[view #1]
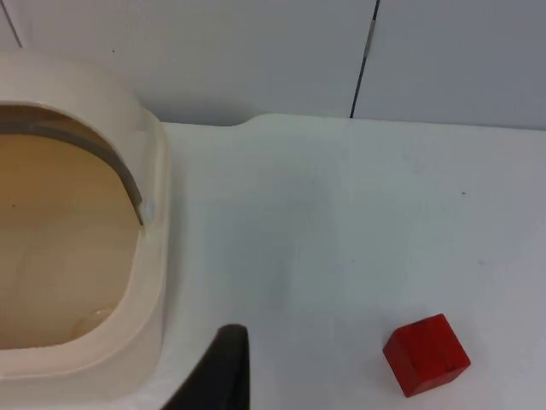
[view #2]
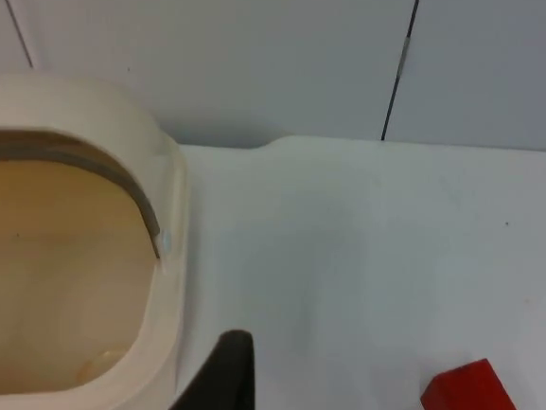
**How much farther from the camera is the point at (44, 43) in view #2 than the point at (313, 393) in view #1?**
0.144 metres

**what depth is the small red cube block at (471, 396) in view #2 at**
around 0.447 metres

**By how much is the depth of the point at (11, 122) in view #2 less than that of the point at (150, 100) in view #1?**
0.346 metres

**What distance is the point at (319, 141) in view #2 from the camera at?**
around 0.703 metres

